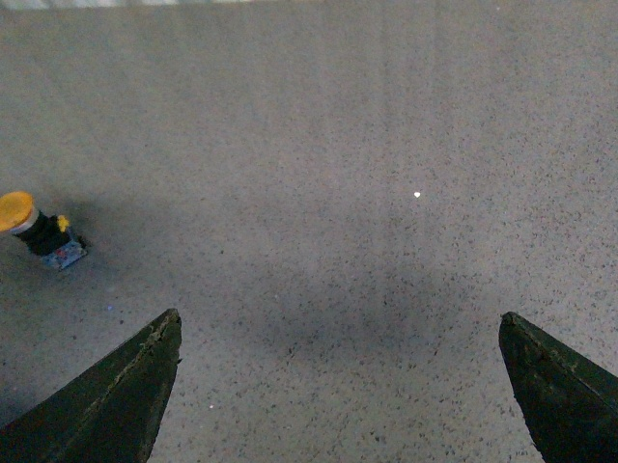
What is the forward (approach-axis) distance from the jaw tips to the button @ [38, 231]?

about 198 mm

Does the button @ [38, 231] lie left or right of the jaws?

left

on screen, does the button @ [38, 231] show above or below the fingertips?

above

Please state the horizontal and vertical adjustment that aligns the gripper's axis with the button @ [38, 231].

left by 233 mm, down by 85 mm

